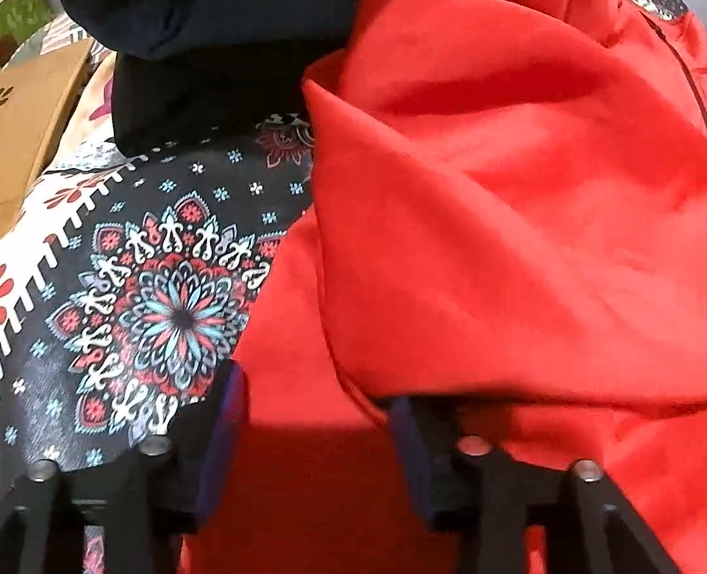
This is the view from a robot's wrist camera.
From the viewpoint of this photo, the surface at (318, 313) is 12.5 cm away.
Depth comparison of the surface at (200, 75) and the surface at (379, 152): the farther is the surface at (200, 75).
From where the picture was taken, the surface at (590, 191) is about 13.6 cm away.
